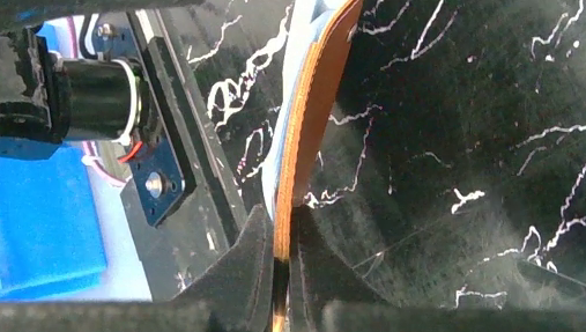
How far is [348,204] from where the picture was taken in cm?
24.3

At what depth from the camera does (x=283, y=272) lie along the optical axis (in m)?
0.10

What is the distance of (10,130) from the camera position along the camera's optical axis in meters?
0.31

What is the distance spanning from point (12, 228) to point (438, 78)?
38.8 centimetres

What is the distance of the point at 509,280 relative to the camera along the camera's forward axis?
0.19 metres

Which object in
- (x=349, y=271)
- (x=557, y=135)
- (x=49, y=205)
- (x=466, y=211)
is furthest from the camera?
(x=49, y=205)

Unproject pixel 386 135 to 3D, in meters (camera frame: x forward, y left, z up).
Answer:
(0.224, -0.042, 0.014)

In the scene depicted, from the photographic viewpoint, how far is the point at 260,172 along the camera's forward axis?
0.29 m

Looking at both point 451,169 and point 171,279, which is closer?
point 451,169

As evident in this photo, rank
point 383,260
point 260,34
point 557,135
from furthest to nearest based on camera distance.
point 260,34 > point 383,260 > point 557,135

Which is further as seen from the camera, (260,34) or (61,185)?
(61,185)

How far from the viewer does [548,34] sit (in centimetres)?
17.0

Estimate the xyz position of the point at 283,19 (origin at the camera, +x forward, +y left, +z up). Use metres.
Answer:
(0.268, 0.005, 0.079)

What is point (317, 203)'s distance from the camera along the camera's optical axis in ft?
0.85

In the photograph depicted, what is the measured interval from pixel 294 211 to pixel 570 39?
4.36 inches

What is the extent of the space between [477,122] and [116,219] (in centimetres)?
35.5

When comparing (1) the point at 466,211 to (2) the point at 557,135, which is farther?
(1) the point at 466,211

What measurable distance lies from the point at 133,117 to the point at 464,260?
0.27m

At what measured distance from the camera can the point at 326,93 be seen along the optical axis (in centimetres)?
13.2

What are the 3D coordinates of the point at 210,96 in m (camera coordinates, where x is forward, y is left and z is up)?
(0.326, 0.054, 0.045)

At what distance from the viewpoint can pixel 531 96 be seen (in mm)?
176

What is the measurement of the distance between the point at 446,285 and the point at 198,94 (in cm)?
20.8

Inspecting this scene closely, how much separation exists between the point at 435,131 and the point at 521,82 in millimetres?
39
